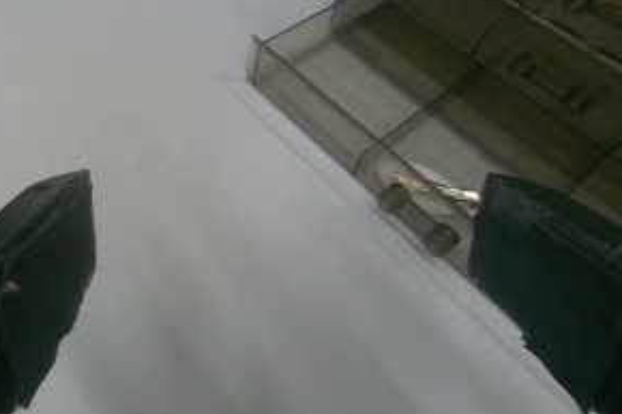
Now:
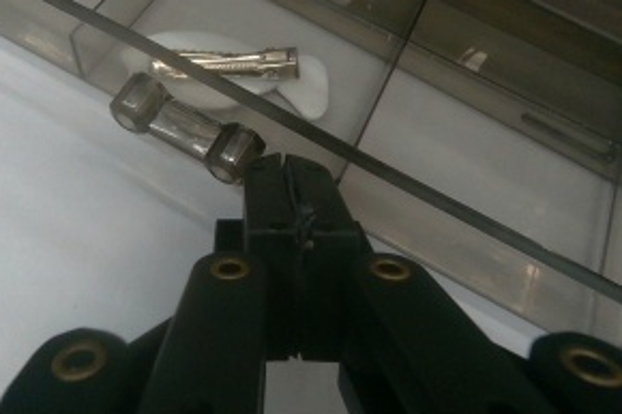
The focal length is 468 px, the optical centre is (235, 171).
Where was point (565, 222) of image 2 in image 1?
out of view
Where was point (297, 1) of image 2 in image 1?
[496, 151]
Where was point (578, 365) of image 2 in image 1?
on the gripper
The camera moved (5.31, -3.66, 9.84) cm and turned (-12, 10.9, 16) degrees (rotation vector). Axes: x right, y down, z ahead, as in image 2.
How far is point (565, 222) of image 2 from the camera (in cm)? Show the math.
Match in image 1: out of view, so can't triangulate
Estimated depth ≈ 12.7 cm
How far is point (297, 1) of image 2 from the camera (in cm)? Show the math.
Match in image 1: (496, 151)
Lens distortion: small
Without the rotation = (496, 151) rotated by (12, -10.9, -16) degrees = (371, -1)
Disparity in x = 371 - 297 = 74 px
Pixels from centre = 371 - 235 = 136 px
Depth = (focal length * move right - pixels from centre * move ahead) / disparity = (468 * 5.31 - 136 * 9.84) / 74 = (2485.08 - 1338.24) / 74 = 1146.84 / 74 = 15.5 cm
